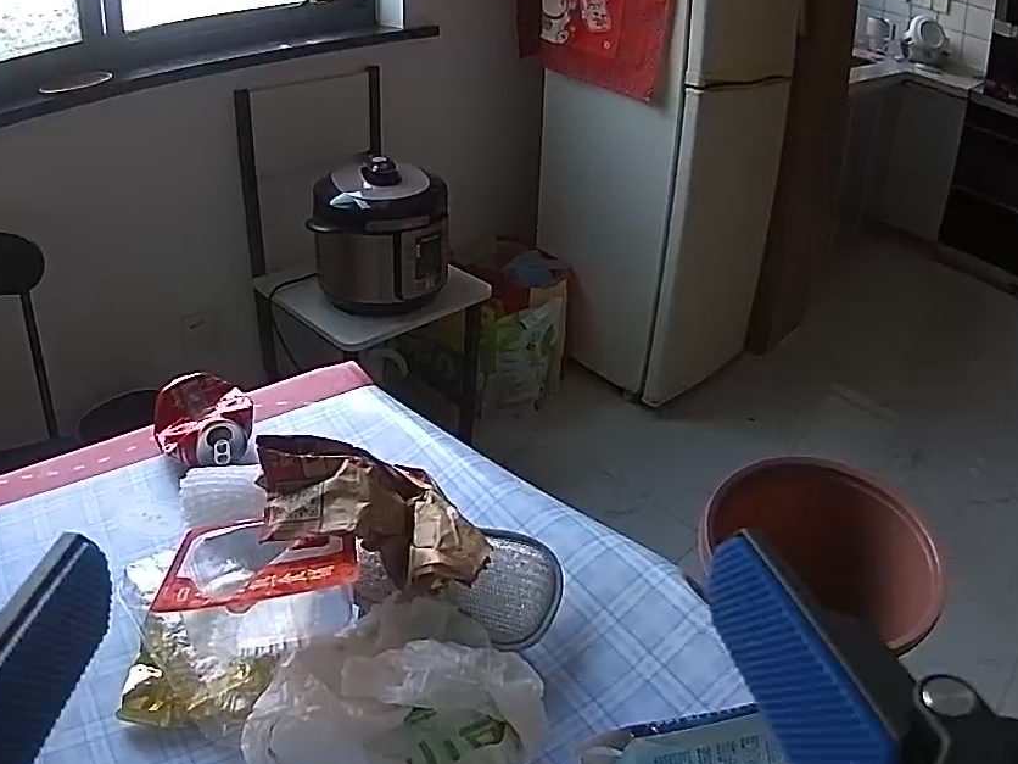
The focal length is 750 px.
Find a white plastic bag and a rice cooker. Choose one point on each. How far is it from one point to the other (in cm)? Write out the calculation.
White plastic bag: at (401, 709), depth ≈ 40.0 cm
Rice cooker: at (374, 213), depth ≈ 139.2 cm
Gap in the image plane ≈ 44.8 cm
Depth gap = 139.2 - 40.0 = 99.2 cm
Straight-line distance = √(gap in the image plane² + depth gap²) = √(44.8² + 99.2²) = 108.8 cm
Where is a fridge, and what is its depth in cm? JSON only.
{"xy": [658, 191], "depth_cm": 166.9}
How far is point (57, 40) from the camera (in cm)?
133.7
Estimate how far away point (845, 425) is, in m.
1.850
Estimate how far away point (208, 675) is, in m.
0.440
